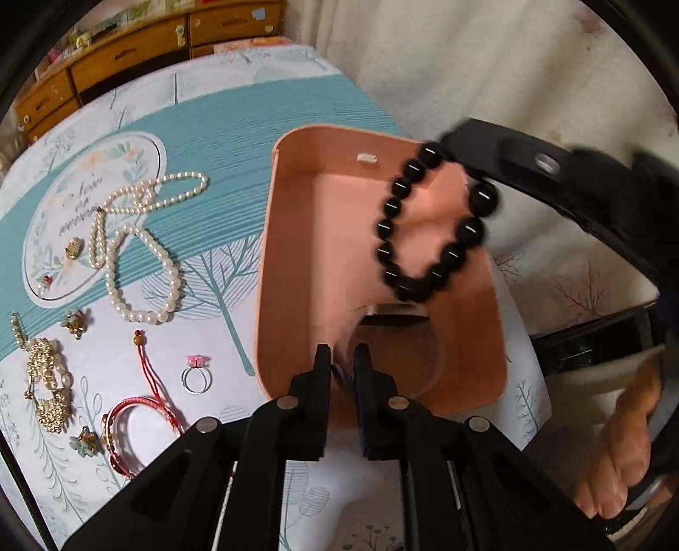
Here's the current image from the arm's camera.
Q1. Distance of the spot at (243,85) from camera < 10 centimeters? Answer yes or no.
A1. No

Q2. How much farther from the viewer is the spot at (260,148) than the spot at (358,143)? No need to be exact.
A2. The depth of the spot at (260,148) exceeds that of the spot at (358,143) by 3 centimeters.

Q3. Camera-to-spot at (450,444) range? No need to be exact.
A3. From the lens, the spot at (450,444) is about 6 centimeters away.

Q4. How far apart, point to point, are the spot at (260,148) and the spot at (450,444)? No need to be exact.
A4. The real-world distance between the spot at (260,148) and the spot at (450,444) is approximately 24 centimeters.

